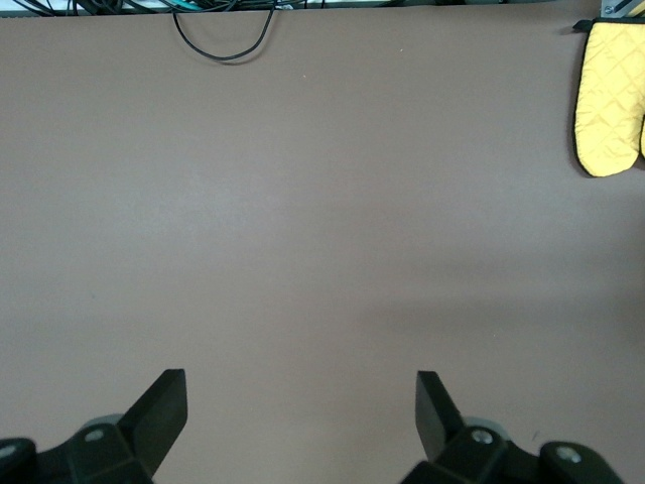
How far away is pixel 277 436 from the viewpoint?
62.9cm

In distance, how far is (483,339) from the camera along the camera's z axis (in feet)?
2.024

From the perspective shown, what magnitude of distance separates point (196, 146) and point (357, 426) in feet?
1.685

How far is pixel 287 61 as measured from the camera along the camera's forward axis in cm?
60.5

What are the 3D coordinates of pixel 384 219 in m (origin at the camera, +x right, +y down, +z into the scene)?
(0.092, -0.042, 0.612)

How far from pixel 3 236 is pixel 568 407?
94.8 centimetres

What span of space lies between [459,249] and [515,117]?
223 mm

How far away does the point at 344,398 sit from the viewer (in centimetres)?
62.5

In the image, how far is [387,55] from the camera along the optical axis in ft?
1.975

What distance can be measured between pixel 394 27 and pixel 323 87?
143 millimetres

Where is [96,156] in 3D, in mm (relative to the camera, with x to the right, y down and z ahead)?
(-364, -142, 615)

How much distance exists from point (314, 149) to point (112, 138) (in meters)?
0.322

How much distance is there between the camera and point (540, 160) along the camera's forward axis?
0.605 m

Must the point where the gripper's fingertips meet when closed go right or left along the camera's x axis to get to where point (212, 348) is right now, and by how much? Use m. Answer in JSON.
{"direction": "left", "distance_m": 0.172}

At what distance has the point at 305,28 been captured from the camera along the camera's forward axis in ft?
1.976

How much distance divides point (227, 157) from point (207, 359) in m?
0.323

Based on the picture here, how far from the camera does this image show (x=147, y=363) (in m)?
0.628

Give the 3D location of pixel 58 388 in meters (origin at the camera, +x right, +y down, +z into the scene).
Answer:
(-0.436, 0.232, 0.632)

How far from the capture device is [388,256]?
0.614 meters

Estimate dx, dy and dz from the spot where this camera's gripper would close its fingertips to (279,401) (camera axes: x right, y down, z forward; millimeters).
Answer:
(-64, 188, 463)

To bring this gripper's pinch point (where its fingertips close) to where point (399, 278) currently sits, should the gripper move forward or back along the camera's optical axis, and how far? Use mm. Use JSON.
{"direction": "forward", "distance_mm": 451}

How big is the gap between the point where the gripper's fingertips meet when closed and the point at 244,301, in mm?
472
